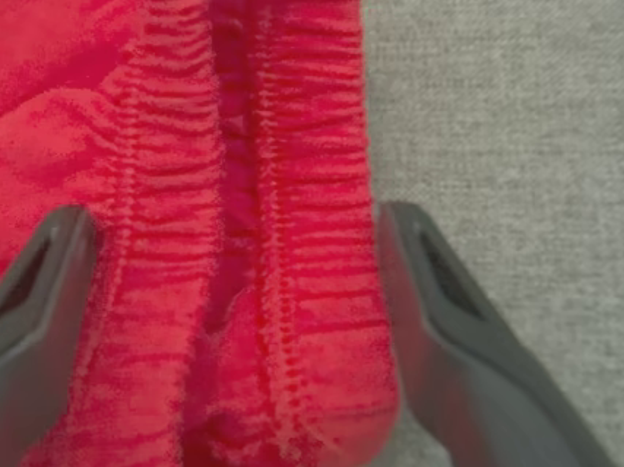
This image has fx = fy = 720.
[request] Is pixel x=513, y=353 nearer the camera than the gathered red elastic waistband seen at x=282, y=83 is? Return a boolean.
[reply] true
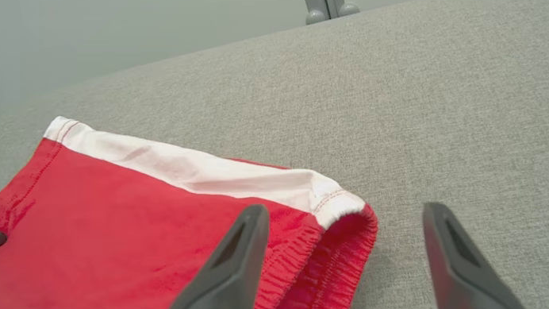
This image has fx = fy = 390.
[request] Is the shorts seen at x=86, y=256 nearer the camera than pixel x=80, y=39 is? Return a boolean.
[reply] true
